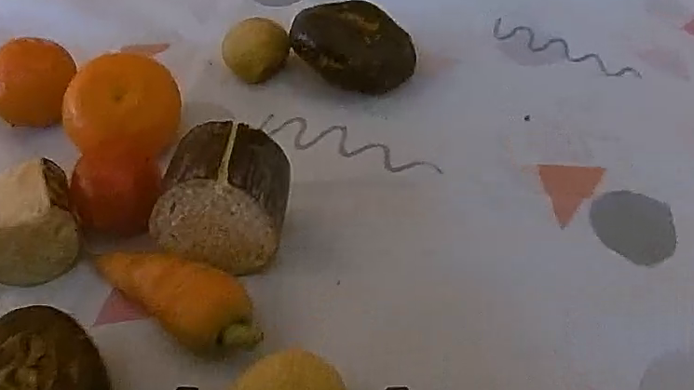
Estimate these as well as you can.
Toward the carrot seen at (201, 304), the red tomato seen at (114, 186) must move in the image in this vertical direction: down.
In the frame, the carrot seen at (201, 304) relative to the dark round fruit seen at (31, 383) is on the right.
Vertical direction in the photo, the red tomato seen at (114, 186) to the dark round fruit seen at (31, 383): down.
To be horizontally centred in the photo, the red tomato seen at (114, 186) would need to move right.
